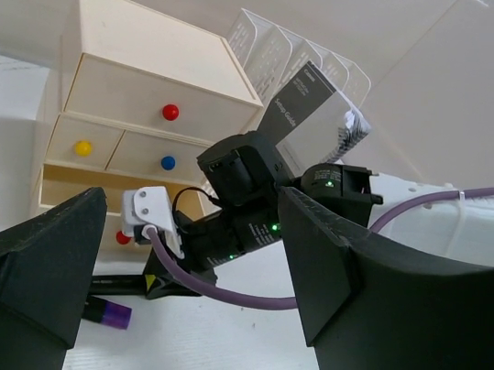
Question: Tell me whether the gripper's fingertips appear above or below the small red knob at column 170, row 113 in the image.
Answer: Below

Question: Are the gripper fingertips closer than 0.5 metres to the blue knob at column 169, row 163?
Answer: Yes

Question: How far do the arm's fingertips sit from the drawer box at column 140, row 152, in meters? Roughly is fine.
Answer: 0.32

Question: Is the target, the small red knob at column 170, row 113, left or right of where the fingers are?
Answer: left

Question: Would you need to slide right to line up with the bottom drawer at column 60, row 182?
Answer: No

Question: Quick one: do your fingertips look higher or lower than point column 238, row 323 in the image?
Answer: Higher

